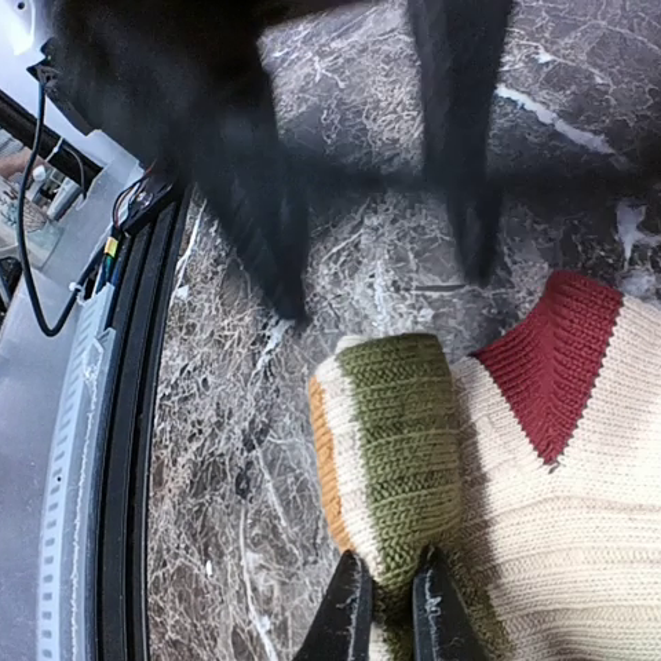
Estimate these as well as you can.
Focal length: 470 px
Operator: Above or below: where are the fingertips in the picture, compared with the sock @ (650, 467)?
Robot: below
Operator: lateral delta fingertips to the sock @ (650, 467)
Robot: 0.050 meters to the right
